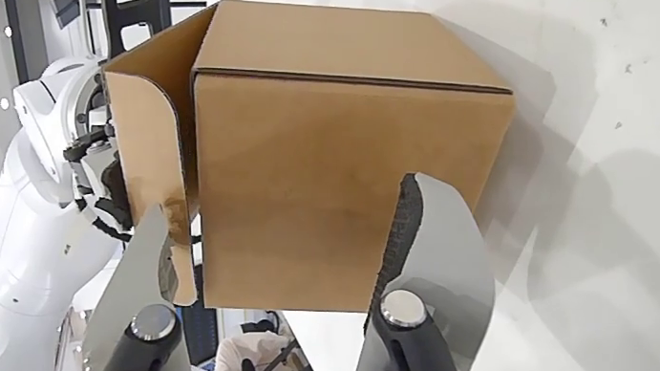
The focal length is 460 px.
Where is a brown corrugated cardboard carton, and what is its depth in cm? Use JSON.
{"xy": [287, 122], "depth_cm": 11.7}
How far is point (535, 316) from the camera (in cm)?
13.8
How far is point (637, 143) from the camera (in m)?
0.10
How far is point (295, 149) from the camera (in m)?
0.12
